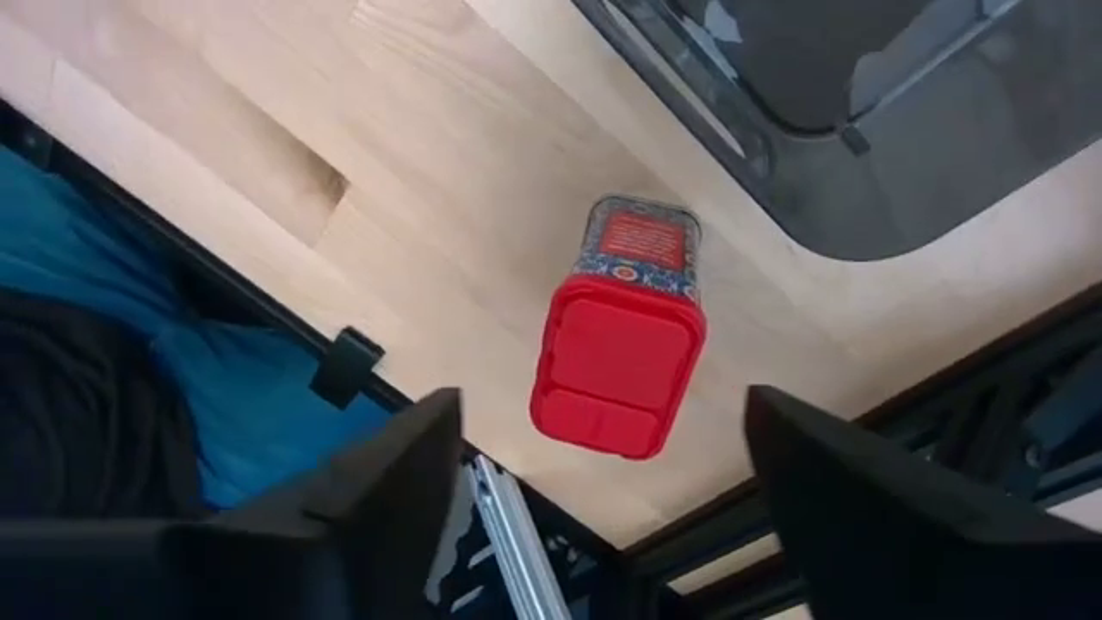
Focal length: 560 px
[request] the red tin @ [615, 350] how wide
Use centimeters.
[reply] 5 cm
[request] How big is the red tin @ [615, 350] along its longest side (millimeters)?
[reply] 99 mm
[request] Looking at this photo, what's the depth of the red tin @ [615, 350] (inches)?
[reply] 7 in
